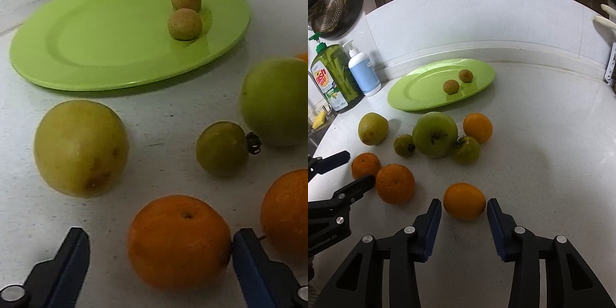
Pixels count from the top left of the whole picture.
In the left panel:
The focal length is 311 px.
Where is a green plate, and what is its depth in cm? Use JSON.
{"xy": [113, 64], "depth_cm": 23.1}
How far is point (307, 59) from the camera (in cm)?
17.7
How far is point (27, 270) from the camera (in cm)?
14.0
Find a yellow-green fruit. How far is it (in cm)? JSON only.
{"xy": [80, 147], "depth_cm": 13.4}
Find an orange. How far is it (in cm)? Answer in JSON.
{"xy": [179, 242], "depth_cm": 10.9}
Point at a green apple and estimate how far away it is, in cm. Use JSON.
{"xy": [280, 102], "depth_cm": 14.2}
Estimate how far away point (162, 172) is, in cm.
17.0
